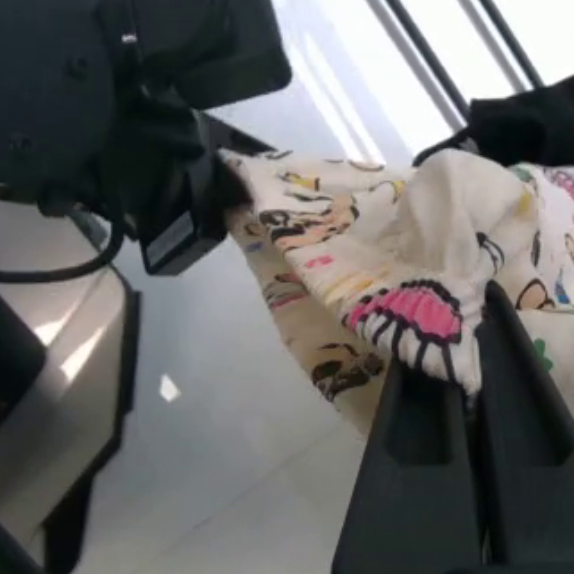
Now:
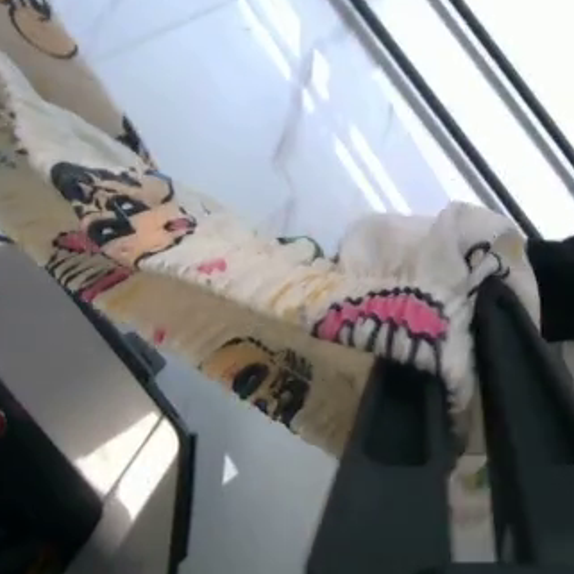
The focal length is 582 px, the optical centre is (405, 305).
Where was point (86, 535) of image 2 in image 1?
[31, 380]
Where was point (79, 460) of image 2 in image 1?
[21, 308]
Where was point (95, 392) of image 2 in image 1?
[35, 242]
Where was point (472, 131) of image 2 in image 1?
[422, 24]
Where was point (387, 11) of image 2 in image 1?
out of view
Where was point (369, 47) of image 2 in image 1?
out of view
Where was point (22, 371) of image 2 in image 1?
out of view
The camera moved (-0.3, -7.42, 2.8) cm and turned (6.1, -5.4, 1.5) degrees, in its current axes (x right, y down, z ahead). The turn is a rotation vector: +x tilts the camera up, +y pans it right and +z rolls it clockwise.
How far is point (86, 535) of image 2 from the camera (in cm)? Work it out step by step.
In image 1: (31, 380)
Lens distortion: small
With the camera's turn undone = (31, 380) rotated by (-6.1, 5.4, -1.5) degrees = (101, 447)
Parallax in y = 447 - 535 = -88 px
Pixels from centre = 447 - 305 = 142 px
Depth = (focal length · move down - pixels from centre · move ahead) / parallax = (582 · (-7.42) - 142 · 2.8) / (-88) = (-4318.44 - 397.6) / (-88) = -4716.04 / (-88) = 53.6 cm
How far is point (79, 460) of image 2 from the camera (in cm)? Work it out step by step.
In image 1: (21, 308)
Lens distortion: too large to triangulate
Depth by eye ≈ 53.3 cm
